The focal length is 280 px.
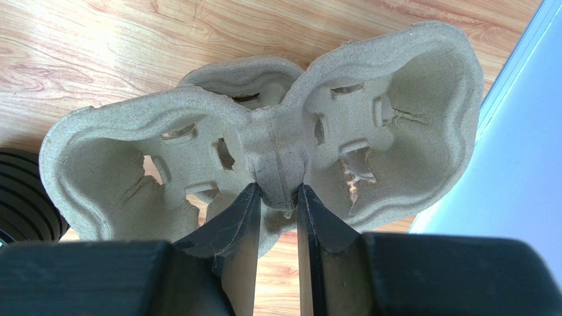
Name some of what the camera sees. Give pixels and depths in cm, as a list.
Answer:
- pulp cup carrier (389, 125): 17.2 cm

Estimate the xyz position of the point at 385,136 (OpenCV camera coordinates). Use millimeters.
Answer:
(66, -12, 172)

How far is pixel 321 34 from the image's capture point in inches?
9.02

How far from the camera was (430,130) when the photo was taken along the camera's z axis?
152 mm

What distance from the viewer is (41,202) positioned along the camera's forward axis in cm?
20.7

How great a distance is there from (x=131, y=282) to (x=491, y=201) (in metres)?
0.38

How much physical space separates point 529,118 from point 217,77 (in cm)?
31.7

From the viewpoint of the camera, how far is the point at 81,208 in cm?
13.4

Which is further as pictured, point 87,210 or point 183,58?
point 183,58

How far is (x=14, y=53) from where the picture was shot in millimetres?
209

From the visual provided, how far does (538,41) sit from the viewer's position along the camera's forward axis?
0.27 metres

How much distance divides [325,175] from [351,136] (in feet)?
0.09

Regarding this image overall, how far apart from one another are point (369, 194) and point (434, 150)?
0.141ft

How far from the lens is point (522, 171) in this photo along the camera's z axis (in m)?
0.29

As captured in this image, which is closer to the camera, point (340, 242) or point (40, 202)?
point (340, 242)

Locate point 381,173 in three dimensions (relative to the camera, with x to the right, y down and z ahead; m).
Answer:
(0.063, 0.010, 0.172)

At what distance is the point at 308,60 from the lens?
0.777 feet

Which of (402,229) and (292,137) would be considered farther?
(402,229)
